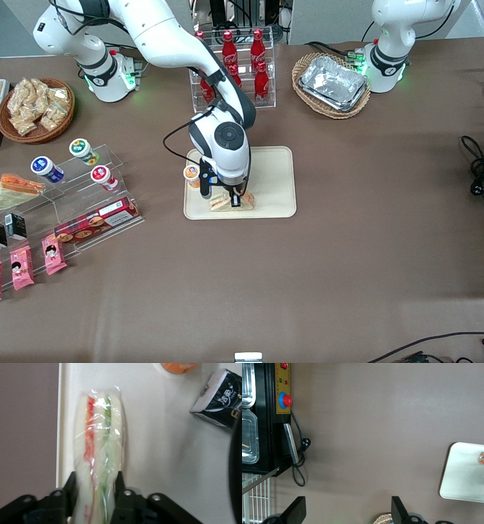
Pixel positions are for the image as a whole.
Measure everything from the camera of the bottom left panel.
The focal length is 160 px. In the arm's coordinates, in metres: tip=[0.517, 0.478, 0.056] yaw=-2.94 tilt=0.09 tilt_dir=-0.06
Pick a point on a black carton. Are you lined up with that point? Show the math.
Black carton: pixel (220, 399)
Going straight down, the gripper lands at: (97, 478)
Offset right in the picture ≈ 0.125 m
Offset up in the picture ≈ 0.072 m
Picture right, in the arm's axes = (cos(yaw), sin(yaw)) = (cos(-2.94), sin(-2.94)) = (-0.980, -0.200)
Picture up, in the arm's axes = (-sin(yaw), cos(yaw)) = (0.200, -0.980)
Move = offset right × picture right + offset up × picture up = 0.125 × (-0.980, -0.200) + 0.072 × (0.200, -0.980) = (-0.108, -0.096) m
New position = tip + move = (0.517, 0.478) + (-0.108, -0.096) = (0.409, 0.382) m
Distance to move = √((-0.108)² + (-0.096)²) = 0.144 m
Lined up (within 0.02 m)? 0.144 ≥ 0.02, so no
